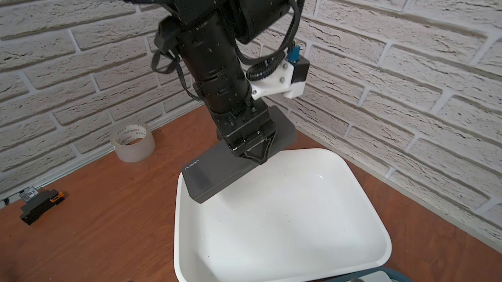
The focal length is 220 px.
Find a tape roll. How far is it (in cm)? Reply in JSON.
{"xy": [133, 151], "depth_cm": 53.3}
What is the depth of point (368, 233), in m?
0.396
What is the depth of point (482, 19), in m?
0.328
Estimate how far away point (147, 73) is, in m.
0.618
